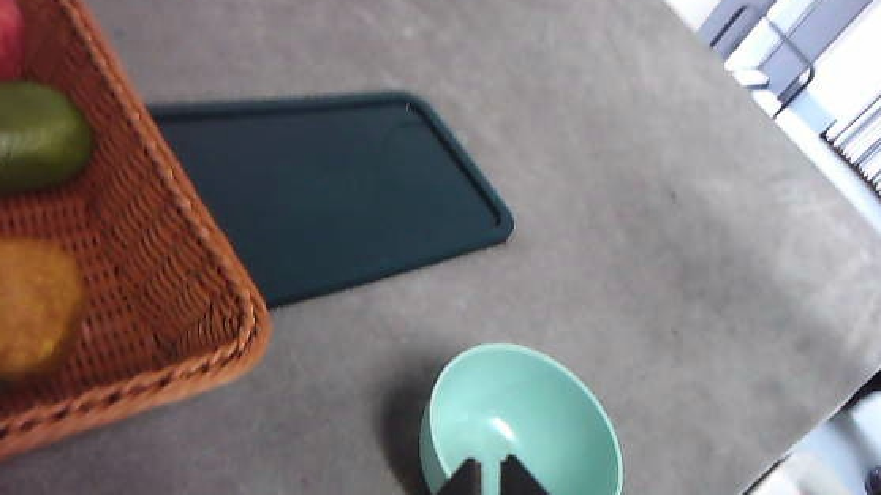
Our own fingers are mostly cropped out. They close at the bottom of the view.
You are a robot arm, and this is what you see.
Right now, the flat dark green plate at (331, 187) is 41.3 cm from the gripper tips.
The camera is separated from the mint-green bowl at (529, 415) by 44.6 cm.
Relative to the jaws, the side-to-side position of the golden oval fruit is 19.8 cm to the left.
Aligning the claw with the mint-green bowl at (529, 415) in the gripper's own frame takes 2.2 cm to the right and 14.9 cm down.
